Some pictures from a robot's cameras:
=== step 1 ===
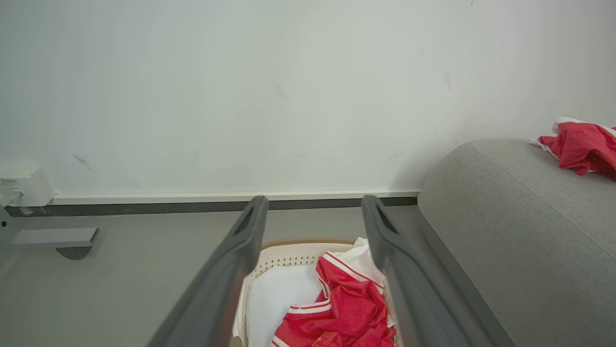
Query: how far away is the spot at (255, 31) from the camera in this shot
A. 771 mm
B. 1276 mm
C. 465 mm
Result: C. 465 mm
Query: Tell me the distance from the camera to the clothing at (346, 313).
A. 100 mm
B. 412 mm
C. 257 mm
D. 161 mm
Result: B. 412 mm
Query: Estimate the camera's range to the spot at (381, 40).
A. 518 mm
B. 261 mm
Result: A. 518 mm
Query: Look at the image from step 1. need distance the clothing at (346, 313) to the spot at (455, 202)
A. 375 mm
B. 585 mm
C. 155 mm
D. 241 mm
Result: A. 375 mm
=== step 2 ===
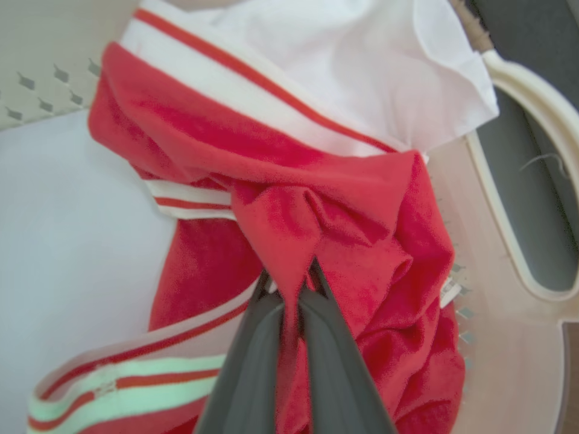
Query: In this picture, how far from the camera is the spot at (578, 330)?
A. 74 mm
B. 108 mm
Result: B. 108 mm
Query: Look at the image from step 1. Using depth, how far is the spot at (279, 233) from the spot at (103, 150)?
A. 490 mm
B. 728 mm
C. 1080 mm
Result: A. 490 mm
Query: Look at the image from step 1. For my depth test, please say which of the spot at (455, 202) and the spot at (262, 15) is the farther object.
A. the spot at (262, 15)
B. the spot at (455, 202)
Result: B. the spot at (455, 202)
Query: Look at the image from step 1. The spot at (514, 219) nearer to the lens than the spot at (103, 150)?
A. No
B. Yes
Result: B. Yes
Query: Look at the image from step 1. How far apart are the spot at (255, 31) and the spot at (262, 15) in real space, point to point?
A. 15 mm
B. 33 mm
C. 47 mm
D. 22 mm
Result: B. 33 mm
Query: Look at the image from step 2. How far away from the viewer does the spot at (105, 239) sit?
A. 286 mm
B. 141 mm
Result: B. 141 mm
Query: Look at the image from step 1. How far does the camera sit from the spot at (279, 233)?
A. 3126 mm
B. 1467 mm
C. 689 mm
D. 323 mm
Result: C. 689 mm
